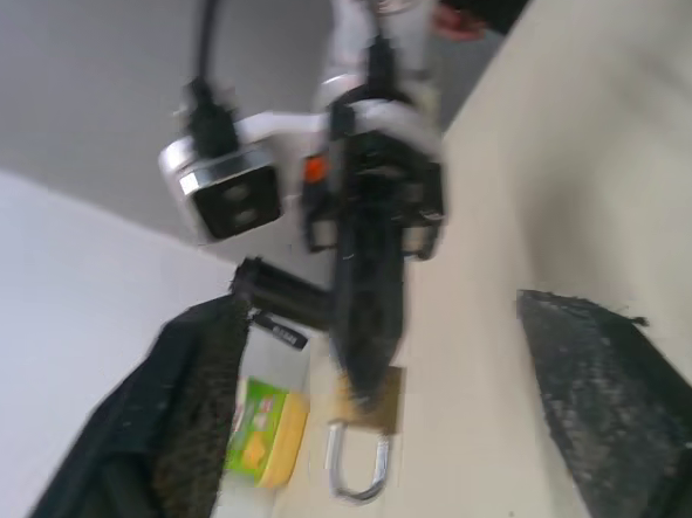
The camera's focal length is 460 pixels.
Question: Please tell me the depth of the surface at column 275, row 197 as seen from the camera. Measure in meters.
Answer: I'd estimate 0.207 meters.

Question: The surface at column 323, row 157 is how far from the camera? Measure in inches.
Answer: The camera is 7.1 inches from the surface at column 323, row 157.

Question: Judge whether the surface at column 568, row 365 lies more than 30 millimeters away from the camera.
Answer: Yep.

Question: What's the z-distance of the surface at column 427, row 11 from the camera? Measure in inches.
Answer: 9.1 inches or so.

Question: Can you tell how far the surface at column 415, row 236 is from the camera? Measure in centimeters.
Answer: That's 19.6 centimeters.

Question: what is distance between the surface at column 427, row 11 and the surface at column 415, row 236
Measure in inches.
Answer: About 4.8 inches.

